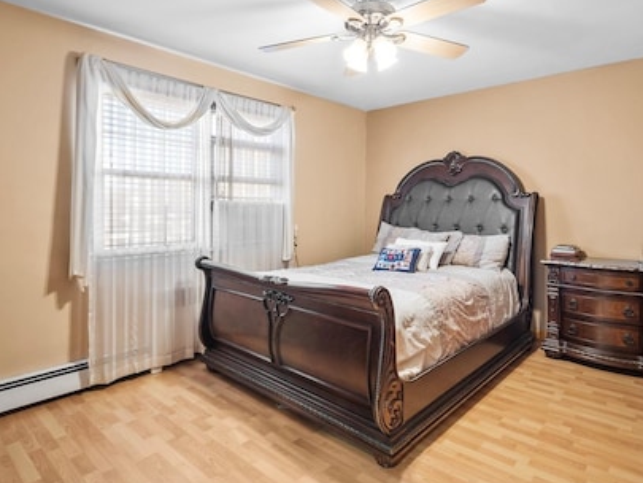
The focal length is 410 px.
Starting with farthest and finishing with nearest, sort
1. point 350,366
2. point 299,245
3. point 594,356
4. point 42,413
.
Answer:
point 299,245
point 594,356
point 42,413
point 350,366

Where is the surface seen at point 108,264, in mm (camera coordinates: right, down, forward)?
(-1542, 149, 3017)

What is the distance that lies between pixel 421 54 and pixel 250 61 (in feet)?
4.78

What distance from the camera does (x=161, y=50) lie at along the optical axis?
10.4ft

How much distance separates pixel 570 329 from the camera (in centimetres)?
341

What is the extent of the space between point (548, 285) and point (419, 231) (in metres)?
1.30

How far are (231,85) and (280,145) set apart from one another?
0.74m

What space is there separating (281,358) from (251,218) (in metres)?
1.59

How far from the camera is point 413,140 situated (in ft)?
15.4

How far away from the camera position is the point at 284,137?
4061mm

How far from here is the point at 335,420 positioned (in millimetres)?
2305

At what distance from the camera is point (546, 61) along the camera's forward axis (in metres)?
3.34

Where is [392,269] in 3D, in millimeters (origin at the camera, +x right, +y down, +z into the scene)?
(607, 217, 3499)

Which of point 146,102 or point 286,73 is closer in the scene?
point 146,102

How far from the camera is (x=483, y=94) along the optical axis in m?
4.12

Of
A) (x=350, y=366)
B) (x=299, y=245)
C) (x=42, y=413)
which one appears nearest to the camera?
(x=350, y=366)

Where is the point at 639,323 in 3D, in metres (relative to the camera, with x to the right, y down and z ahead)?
(2.39, 0.60, 3.10)

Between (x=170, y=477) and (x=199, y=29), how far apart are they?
275 centimetres

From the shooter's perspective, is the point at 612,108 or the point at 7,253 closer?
the point at 7,253

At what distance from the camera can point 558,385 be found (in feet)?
9.85

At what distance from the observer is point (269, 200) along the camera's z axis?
3.98 m

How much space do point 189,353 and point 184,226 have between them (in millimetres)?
1048

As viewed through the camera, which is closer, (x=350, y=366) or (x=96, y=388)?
(x=350, y=366)
